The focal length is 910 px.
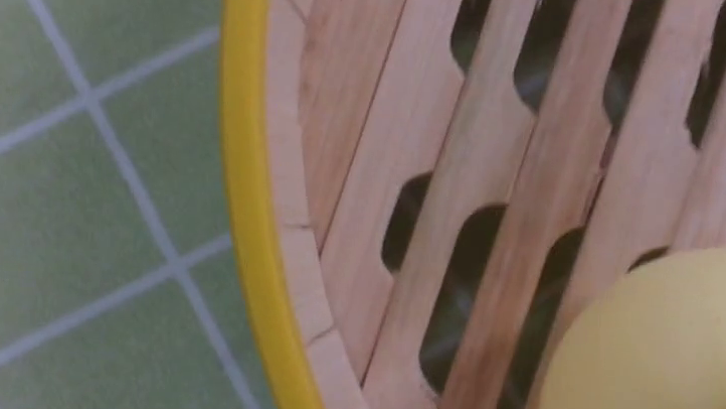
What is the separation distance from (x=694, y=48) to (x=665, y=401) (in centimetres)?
7.0

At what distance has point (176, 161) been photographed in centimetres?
19.8

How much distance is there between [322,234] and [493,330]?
1.38 inches

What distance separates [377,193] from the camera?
163mm

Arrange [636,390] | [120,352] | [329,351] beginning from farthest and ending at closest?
[120,352], [329,351], [636,390]

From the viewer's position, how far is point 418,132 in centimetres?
16.4

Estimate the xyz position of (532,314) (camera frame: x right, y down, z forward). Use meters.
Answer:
(0.030, 0.020, 0.160)

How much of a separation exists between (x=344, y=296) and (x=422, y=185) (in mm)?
24

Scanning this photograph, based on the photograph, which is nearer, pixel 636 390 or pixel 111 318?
pixel 636 390

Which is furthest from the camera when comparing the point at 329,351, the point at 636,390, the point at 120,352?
the point at 120,352

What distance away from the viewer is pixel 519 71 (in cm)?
16.5

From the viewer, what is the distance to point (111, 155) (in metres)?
0.200

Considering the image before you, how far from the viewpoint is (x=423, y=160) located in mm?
164

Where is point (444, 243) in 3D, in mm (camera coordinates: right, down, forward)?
(15, 7, 162)

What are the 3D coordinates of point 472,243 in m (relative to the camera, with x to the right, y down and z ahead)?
(0.020, 0.007, 0.163)

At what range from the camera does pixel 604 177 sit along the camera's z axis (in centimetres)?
16.1

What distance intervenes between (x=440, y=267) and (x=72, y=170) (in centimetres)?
8.7

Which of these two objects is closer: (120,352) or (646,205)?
(646,205)

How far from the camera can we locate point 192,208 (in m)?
0.197

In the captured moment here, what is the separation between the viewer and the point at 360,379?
161mm

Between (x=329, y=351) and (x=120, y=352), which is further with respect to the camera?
(x=120, y=352)

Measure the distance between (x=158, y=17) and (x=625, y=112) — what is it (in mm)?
103

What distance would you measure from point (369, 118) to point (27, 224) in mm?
84
